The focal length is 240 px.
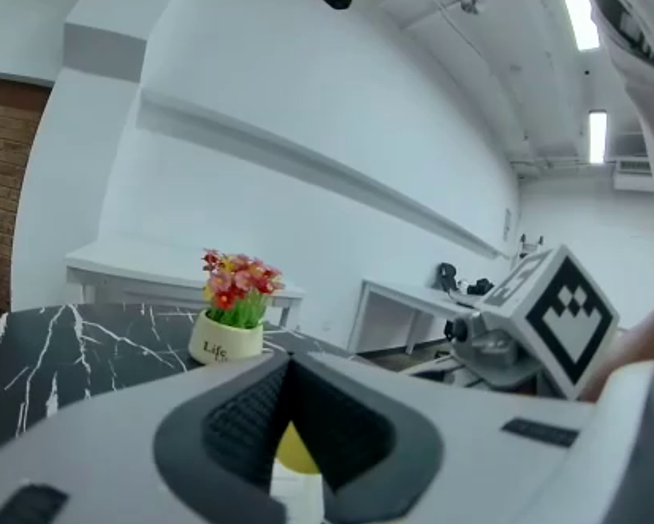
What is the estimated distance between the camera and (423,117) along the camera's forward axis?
1.843m

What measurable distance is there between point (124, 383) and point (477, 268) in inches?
153.12

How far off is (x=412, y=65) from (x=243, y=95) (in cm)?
165.6

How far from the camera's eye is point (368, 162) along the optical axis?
1.544 m

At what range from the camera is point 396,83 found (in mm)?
1597

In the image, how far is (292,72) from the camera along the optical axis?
1109 mm

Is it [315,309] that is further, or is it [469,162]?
[469,162]

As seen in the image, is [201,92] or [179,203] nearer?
[201,92]

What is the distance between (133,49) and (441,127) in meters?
2.439

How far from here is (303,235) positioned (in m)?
1.520

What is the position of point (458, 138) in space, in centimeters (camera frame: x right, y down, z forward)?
(144.5, -127.3, 223.3)

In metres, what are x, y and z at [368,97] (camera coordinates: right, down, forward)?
(0.323, -1.149, 1.456)

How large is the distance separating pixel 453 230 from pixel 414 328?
1181mm

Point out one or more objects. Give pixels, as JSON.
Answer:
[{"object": "soap dish", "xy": [300, 496]}]

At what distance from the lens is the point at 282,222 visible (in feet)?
4.663

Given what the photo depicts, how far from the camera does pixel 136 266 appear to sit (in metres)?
0.566

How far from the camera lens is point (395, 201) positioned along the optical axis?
1968 millimetres

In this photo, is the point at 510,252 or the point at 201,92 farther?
the point at 510,252
